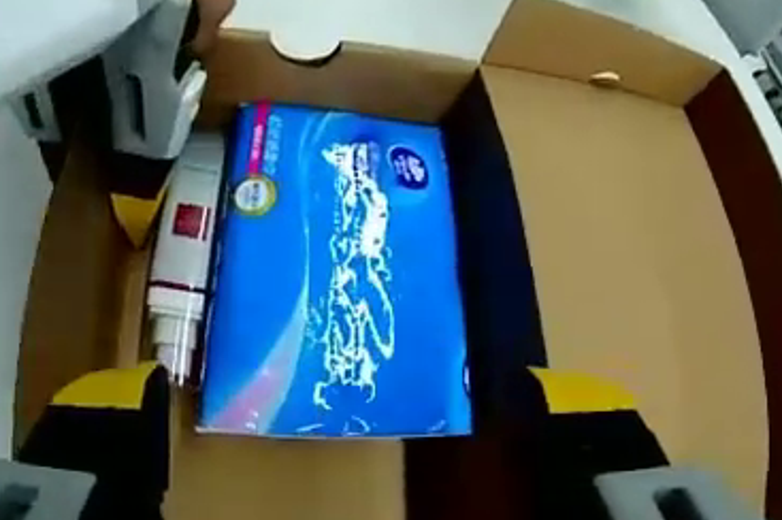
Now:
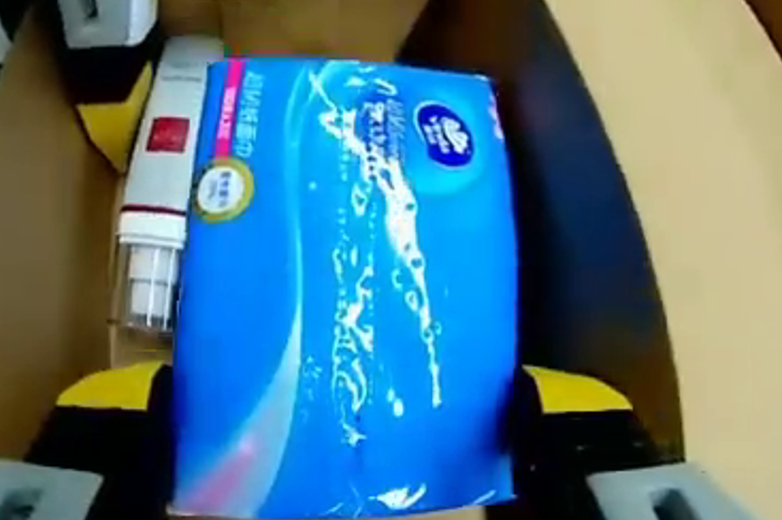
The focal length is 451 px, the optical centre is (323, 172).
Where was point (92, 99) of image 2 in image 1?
[125, 191]
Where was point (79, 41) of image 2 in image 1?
[124, 148]
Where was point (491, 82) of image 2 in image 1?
[456, 219]
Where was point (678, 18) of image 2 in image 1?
[628, 177]
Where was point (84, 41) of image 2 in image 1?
[128, 149]
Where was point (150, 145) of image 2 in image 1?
[174, 229]
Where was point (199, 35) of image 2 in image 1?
[220, 131]
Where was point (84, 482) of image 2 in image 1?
on the gripper
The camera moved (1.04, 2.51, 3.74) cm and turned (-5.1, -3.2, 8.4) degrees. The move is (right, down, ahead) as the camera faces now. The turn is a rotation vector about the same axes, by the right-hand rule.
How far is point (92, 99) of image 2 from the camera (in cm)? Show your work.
Match in image 1: (125, 191)
Lens distortion: too large to triangulate
Estimated depth: about 13.4 cm
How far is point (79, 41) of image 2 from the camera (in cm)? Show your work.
Match in image 1: (124, 148)
Lens distortion: too large to triangulate
Estimated depth: about 11.9 cm
